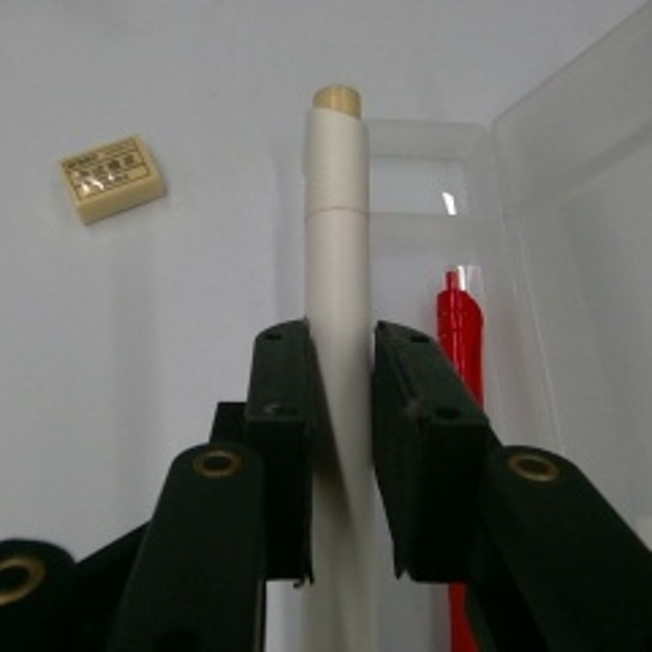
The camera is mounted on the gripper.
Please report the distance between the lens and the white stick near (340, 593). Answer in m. 0.084 meters
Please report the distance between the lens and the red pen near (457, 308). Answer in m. 0.206 meters
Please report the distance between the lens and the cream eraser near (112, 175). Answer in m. 0.212 meters
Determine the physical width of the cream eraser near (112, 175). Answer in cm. 3.1 centimeters
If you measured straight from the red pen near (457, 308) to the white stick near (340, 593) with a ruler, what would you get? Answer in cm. 14.0 centimeters
